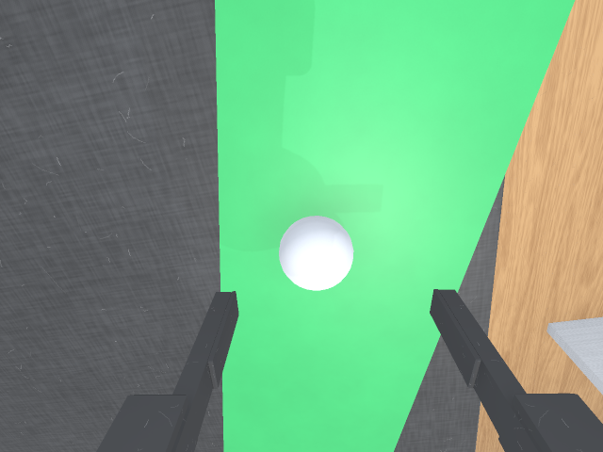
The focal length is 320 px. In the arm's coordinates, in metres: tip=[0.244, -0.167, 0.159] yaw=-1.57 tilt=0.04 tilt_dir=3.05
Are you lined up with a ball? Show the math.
Ball: at (316, 252)
Spot straight below the gripper: (322, 194)
Gap right in the image ≈ -0.006 m
Gap up in the image ≈ -0.021 m
Image right, in the arm's axes = (cos(yaw), sin(yaw)) = (cos(-1.57), sin(-1.57)) = (0.001, -1.000)
Image up, in the arm's axes = (-sin(yaw), cos(yaw)) = (1.000, 0.001)
Move = gap right × image right + gap up × image up = -0.006 × (0.001, -1.000) + (-0.021) × (1.000, 0.001) = (-0.021, 0.006) m
Target = tip + move = (0.244, -0.167) + (-0.021, 0.006) = (0.223, -0.161) m
Distance to move = √((-0.021)² + 0.006²) = 0.022 m
Lined up (within 0.02 m)? 0.022 ≥ 0.02, so no
